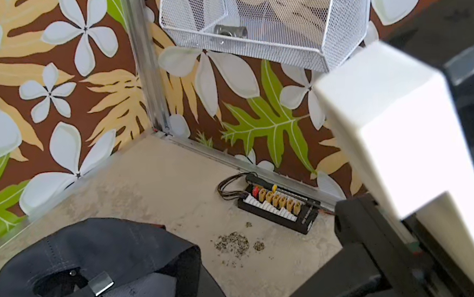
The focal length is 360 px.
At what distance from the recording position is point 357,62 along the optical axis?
0.288 feet

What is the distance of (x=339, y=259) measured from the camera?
5.19 inches

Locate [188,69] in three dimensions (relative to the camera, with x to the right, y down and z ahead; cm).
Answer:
(-9.6, -15.1, 80.6)

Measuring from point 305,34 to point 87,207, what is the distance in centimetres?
48.4

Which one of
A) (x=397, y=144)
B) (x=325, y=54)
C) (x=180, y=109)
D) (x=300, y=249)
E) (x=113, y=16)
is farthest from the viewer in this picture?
(x=180, y=109)

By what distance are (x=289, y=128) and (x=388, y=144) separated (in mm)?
649

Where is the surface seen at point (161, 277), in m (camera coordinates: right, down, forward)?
(-0.093, 0.156, 0.466)

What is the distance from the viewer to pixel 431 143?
0.239 ft

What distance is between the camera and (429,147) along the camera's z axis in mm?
73

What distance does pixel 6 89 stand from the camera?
2.093ft

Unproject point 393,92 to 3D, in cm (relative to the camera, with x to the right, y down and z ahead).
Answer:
(3.2, -1.1, 7.3)

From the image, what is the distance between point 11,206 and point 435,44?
76.6cm

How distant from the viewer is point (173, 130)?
951mm

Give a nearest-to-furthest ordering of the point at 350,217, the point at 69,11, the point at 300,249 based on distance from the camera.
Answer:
the point at 350,217 < the point at 300,249 < the point at 69,11

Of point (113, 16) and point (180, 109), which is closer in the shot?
point (113, 16)

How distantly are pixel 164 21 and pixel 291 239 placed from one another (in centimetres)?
37.3

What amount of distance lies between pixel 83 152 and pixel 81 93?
11.3 cm

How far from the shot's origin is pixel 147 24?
0.805 metres

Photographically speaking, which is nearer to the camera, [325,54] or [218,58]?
[325,54]

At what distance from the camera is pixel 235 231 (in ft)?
2.058

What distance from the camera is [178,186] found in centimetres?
72.6

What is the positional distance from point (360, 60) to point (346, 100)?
0.043 feet

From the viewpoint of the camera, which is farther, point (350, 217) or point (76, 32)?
point (76, 32)
